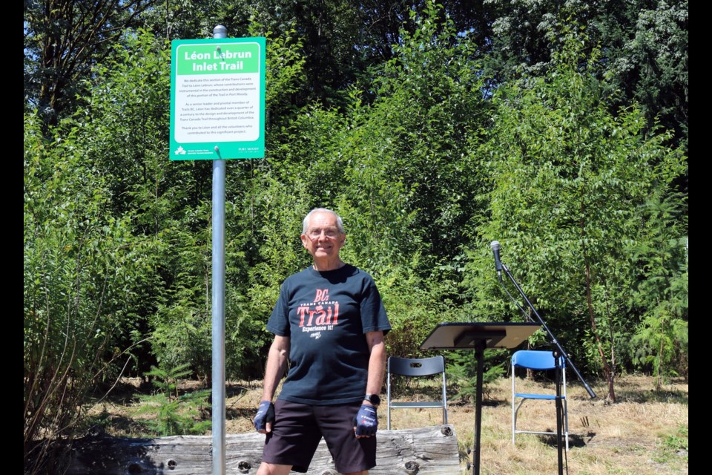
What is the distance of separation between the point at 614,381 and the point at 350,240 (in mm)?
5324

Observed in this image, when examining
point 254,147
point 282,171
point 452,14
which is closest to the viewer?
point 254,147

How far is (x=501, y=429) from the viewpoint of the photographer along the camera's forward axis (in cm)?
746

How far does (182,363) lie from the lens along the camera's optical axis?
8141 millimetres

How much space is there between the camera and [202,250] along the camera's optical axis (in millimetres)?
8828

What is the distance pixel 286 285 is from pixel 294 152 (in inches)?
431

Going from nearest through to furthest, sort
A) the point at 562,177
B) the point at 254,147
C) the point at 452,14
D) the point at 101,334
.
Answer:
the point at 254,147
the point at 101,334
the point at 562,177
the point at 452,14

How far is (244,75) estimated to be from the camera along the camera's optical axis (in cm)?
262

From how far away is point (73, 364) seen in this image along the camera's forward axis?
15.4 ft

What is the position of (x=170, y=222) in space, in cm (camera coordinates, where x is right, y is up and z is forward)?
(-296, 24, 1070)

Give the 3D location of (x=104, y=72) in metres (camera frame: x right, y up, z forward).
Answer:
(-4.80, 3.15, 12.80)

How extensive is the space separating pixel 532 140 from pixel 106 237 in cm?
666

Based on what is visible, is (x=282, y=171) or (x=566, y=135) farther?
(x=282, y=171)

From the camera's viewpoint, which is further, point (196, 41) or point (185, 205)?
point (185, 205)

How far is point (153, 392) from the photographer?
9.44 metres

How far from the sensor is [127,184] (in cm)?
1203

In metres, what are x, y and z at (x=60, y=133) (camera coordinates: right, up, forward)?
(-6.46, 2.26, 14.66)

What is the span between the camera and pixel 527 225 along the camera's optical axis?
377 inches

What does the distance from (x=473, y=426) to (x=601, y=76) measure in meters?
14.2

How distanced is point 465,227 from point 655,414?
605 cm

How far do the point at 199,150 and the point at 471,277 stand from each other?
9.13m

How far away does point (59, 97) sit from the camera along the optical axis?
15.2m
